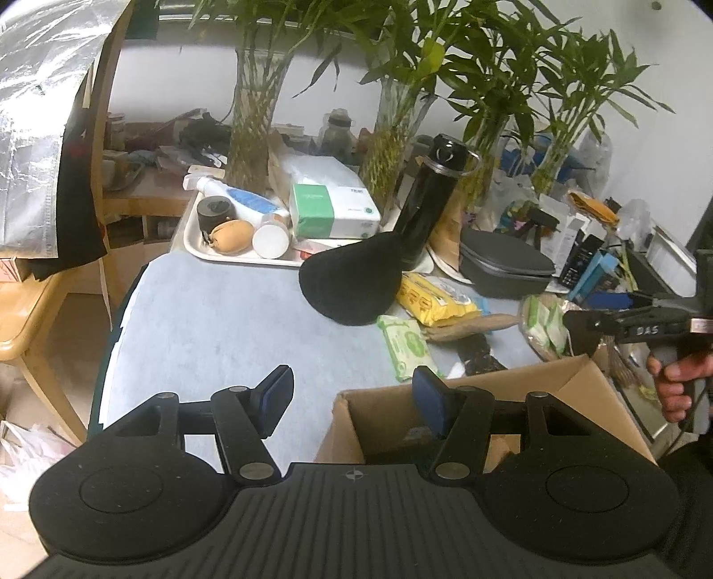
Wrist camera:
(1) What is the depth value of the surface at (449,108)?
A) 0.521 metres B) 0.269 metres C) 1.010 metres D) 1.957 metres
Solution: C
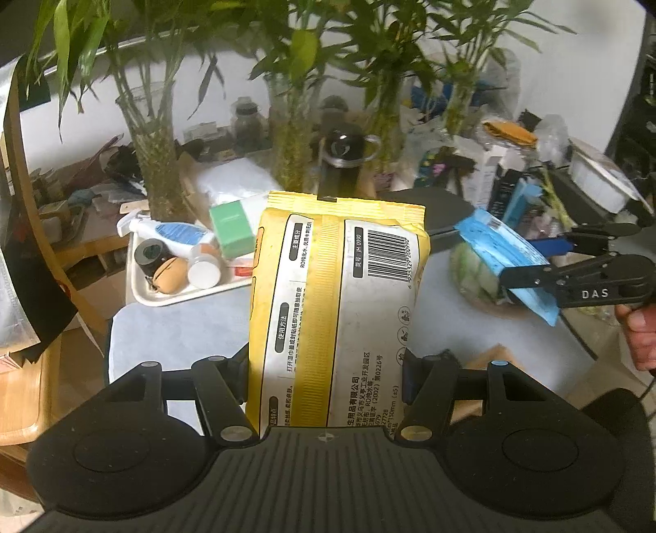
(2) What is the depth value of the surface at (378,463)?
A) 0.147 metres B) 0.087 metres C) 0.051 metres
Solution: C
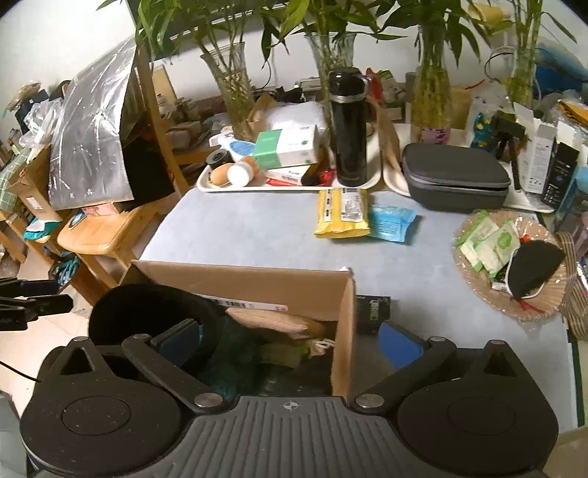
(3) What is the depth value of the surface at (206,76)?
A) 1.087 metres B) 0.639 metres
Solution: A
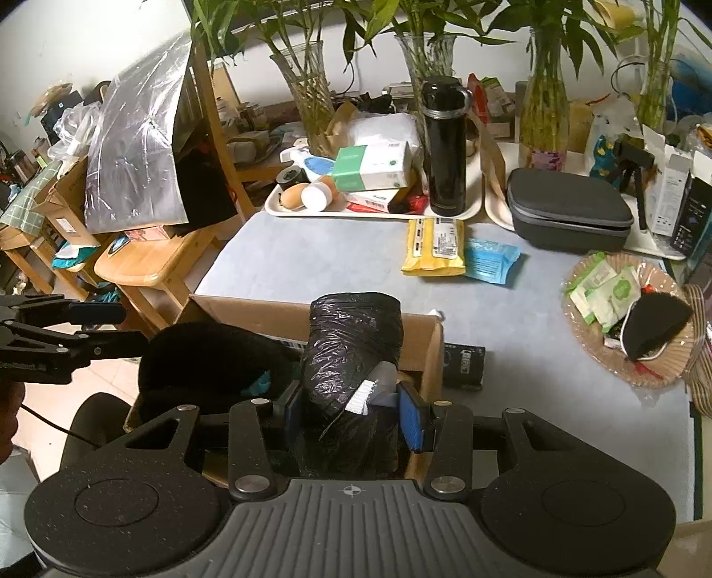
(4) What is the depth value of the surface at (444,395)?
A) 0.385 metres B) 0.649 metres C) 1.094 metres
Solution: A
